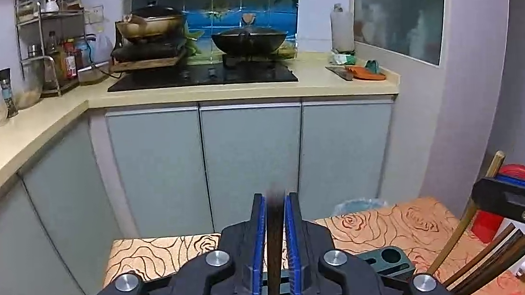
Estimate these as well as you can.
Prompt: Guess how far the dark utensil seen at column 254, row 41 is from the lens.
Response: 106 cm

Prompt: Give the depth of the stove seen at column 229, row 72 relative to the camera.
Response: 116 cm

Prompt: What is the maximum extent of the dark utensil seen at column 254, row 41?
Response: 28 cm

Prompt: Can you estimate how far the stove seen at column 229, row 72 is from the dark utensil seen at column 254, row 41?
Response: 18 cm

